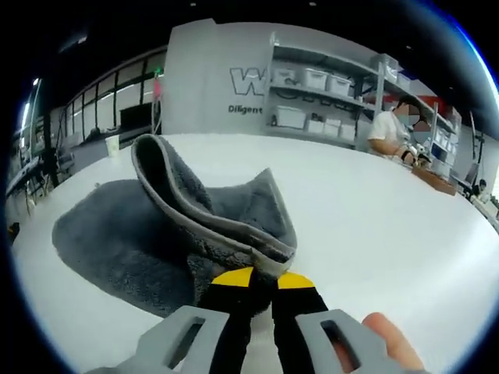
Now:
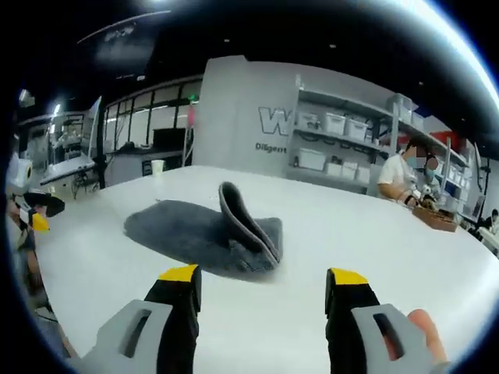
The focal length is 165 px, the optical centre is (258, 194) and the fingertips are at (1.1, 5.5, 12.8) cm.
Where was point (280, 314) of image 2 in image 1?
out of view
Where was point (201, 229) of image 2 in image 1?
[143, 226]
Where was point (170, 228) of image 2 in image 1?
[103, 232]
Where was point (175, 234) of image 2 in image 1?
[108, 245]
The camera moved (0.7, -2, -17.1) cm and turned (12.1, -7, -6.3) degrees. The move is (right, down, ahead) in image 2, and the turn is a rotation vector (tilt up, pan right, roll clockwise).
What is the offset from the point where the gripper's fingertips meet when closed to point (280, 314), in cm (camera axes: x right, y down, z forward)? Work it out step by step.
Same point in image 1: out of view, so can't triangulate
Depth ~ 18.2 cm
Right of the camera ~ 3.0 cm
Down from the camera ~ 16.6 cm
Offset = (right, down, depth) - fingertips = (3.0, 16.6, 18.2) - (1.1, 5.5, 12.8) = (1.9, 11.1, 5.4) cm
Between the fingers? no
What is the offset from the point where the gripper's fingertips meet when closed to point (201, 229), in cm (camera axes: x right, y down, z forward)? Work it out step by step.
Same point in image 1: (143, 226)
Lens distortion: too large to triangulate
Depth ~ 31.5 cm
Right of the camera ~ -11.5 cm
Down from the camera ~ 7.1 cm
Offset = (right, down, depth) - fingertips = (-11.5, 7.1, 31.5) - (1.1, 5.5, 12.8) = (-12.6, 1.6, 18.7) cm
Between the fingers? no
